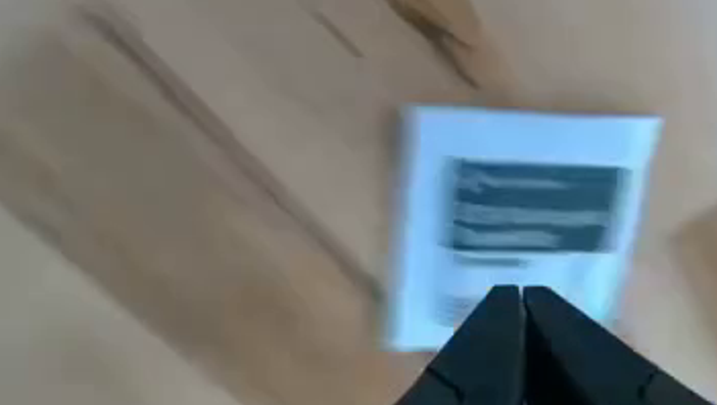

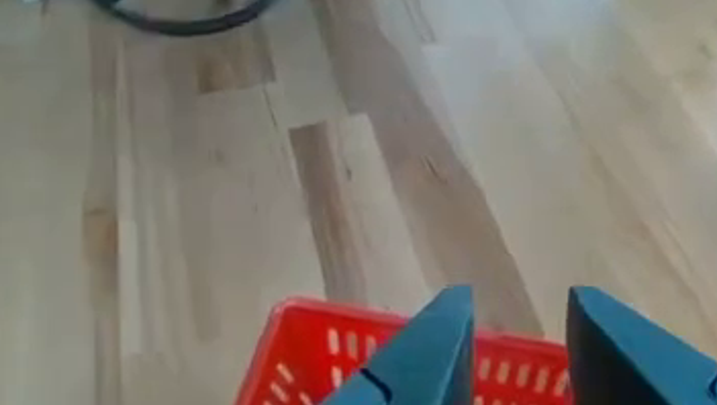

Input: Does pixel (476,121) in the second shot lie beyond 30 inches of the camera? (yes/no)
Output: no
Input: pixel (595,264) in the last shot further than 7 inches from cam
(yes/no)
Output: yes
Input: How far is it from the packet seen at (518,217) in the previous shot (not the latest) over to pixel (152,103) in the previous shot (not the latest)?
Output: about 2.8 inches
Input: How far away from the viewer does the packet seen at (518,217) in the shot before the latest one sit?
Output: about 5.3 inches
